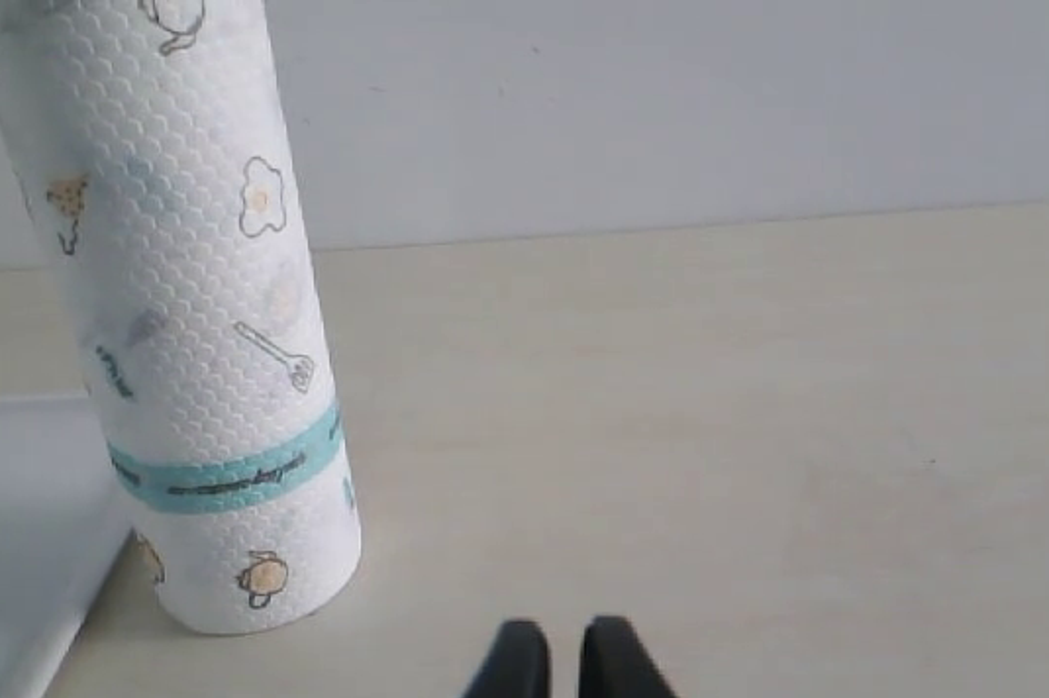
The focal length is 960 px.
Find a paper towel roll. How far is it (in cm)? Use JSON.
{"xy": [195, 334], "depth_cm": 30.5}
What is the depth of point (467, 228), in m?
0.675
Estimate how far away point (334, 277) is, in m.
0.647
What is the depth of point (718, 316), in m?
0.567
